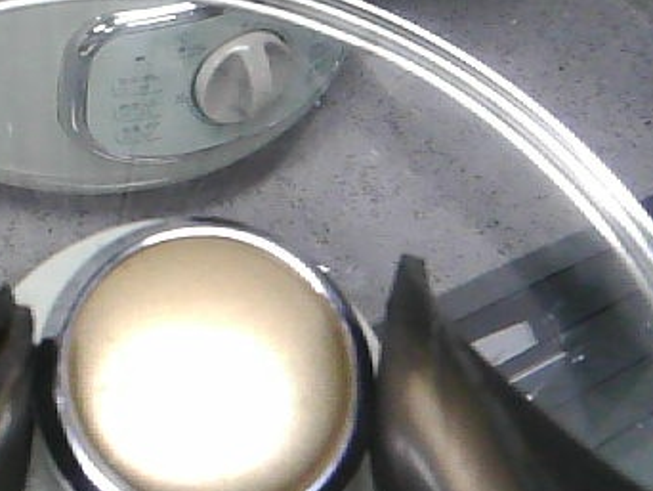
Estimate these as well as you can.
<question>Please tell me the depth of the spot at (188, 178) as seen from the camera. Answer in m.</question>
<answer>about 0.383 m</answer>
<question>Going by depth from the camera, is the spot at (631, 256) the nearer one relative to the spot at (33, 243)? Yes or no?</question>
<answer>yes</answer>
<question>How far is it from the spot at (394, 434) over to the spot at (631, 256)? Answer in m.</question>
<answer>about 0.109 m</answer>
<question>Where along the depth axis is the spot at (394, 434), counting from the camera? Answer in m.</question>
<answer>about 0.111 m</answer>
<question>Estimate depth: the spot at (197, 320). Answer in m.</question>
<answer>about 0.118 m</answer>
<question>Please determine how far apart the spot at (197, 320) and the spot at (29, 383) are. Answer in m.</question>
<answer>about 0.022 m</answer>
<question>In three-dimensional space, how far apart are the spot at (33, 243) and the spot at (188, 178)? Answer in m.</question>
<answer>about 0.069 m</answer>
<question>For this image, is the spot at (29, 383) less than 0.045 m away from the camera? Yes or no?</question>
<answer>no</answer>
